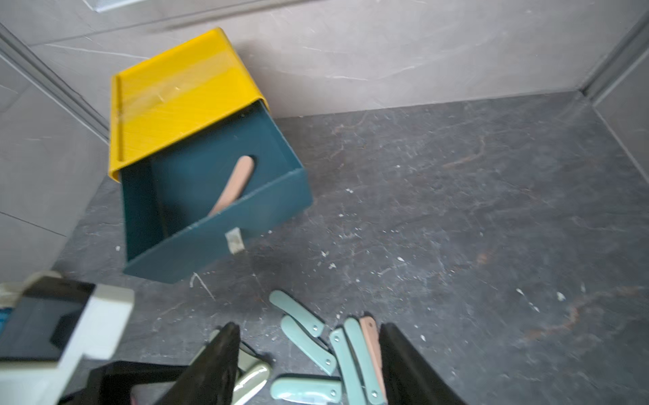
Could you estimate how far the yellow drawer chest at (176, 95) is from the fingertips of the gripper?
317mm

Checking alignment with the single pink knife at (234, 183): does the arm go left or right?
left

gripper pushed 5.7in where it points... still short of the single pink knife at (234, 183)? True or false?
true

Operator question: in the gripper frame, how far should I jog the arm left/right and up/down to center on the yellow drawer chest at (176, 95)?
left 176mm; up 73mm

